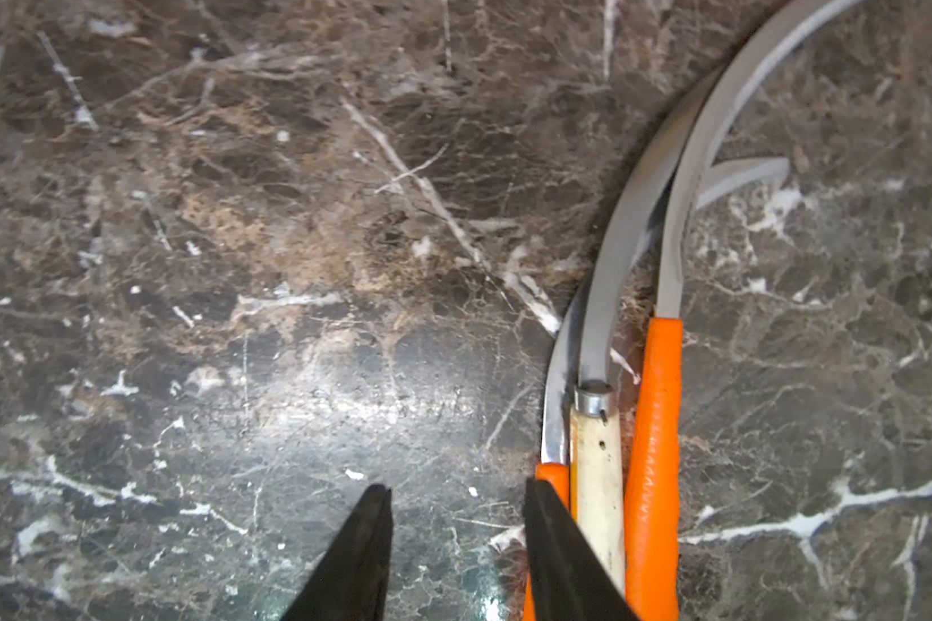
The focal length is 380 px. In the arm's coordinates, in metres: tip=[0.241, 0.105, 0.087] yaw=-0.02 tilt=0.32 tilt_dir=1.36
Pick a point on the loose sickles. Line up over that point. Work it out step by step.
Loose sickles: pixel (600, 476)
Where the gripper would land: (450, 377)
Offset right in the picture ~ 0.065 m
Offset up in the picture ~ -0.036 m
Picture right, in the arm's axes = (cos(yaw), sin(yaw)) = (cos(-0.02), sin(-0.02)) = (1.000, -0.020)
Picture up, in the arm's axes = (-sin(yaw), cos(yaw)) = (0.020, 1.000)
Move = offset right * picture right + offset up * picture up = 0.065 * (1.000, -0.020) + (-0.036) * (0.020, 1.000) = (0.064, -0.037) m
Target = tip + move = (0.241, 0.105) + (0.064, -0.037) = (0.305, 0.068) m
Length of the move = sqrt(0.064**2 + (-0.037)**2) = 0.074 m
Lined up to begin with (within 0.02 m)? 0.074 >= 0.02, so no
